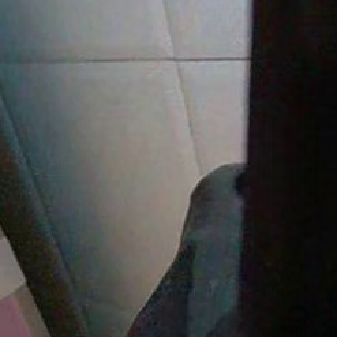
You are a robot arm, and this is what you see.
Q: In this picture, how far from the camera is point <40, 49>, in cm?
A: Its depth is about 41.7 cm.
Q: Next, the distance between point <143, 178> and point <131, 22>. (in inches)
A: approx 4.6 in
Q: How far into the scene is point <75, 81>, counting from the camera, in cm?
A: It's roughly 41.1 cm from the lens.
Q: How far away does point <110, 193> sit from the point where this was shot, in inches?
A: Point <110, 193> sits about 17.7 in away.
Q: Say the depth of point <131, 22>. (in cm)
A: Approximately 35.1 cm.
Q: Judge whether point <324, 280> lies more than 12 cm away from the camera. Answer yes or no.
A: no
